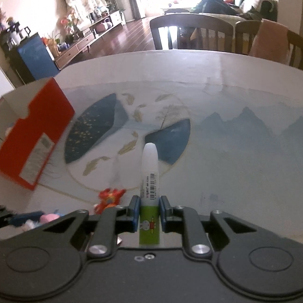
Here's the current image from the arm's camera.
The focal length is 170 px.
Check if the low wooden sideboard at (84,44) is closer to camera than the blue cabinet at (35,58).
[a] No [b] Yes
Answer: [a]
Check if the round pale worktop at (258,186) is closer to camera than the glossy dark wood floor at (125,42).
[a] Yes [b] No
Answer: [a]
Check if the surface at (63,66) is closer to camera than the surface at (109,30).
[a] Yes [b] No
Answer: [a]
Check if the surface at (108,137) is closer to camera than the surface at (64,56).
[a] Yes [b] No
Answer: [a]
